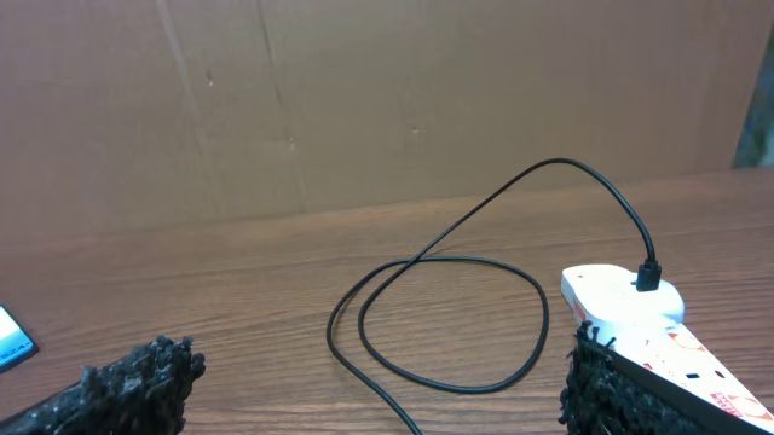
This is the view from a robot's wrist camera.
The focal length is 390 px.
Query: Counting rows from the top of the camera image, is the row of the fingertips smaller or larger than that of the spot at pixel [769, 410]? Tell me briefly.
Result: The row number is smaller for the fingertips.
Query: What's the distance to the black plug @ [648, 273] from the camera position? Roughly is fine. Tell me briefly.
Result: About 28 cm.
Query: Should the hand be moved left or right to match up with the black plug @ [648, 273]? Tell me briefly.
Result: Easy: right.
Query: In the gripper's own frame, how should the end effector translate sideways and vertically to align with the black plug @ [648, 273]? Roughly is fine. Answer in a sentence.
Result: Go 19 cm right and 8 cm down.
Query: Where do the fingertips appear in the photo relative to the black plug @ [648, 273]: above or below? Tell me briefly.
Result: The fingertips appear below the black plug @ [648, 273] in the photo.
